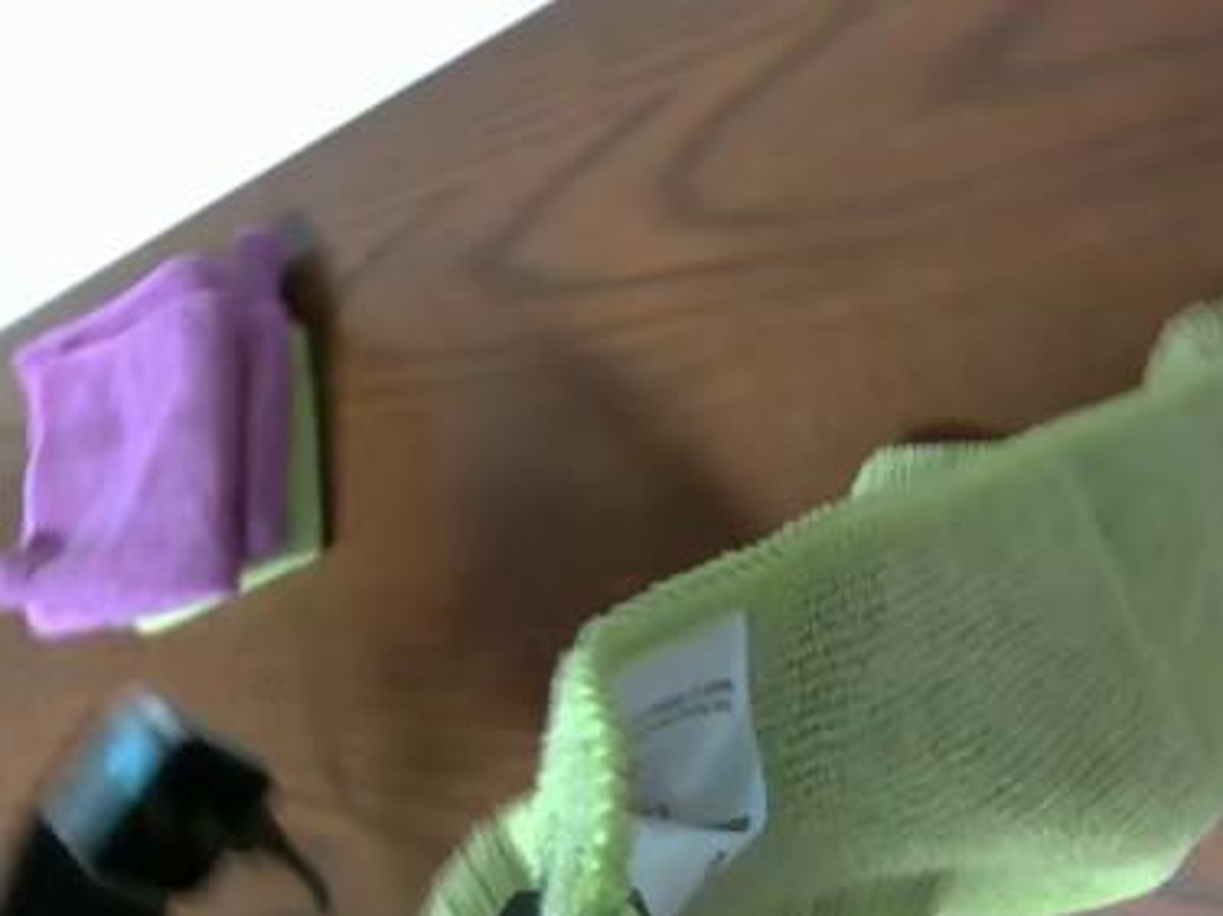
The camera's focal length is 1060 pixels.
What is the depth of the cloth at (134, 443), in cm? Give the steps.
Physical size: about 16.2 cm
Edge pixels: (128, 624), (141, 282)
Size in the image = sqrt((141 - 128)^2 + (624 - 282)^2) = 342 px
Depth = focal length * physical size / size in the image = 1060 * 16.2 / 342 = 50.2 cm
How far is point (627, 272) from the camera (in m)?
0.397
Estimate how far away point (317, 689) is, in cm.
49.1
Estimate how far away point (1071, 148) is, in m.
0.298
